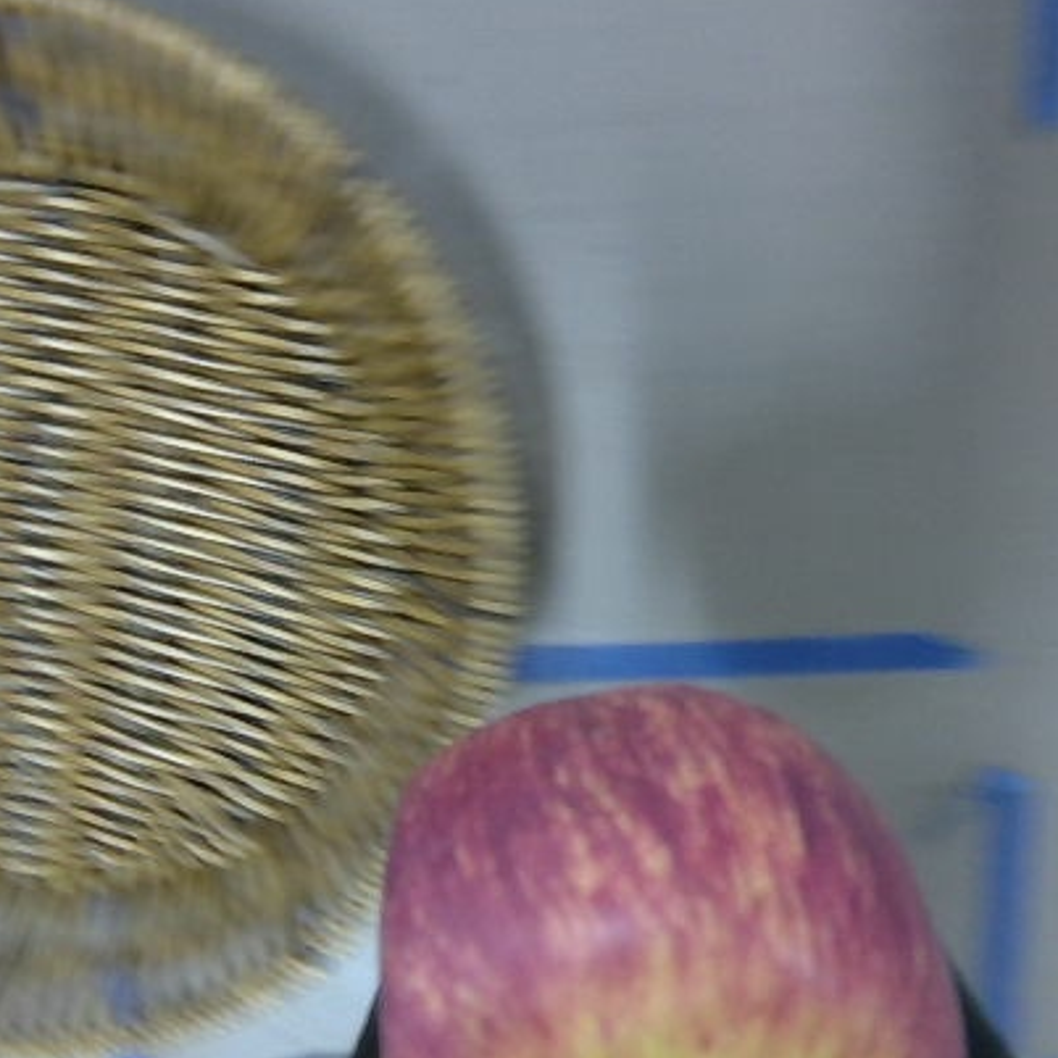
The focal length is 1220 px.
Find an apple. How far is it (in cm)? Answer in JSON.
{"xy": [669, 993], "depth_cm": 9.8}
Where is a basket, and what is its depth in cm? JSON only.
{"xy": [148, 375], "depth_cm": 29.9}
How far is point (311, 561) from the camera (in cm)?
30.5
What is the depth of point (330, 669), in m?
0.31
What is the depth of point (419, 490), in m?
0.28
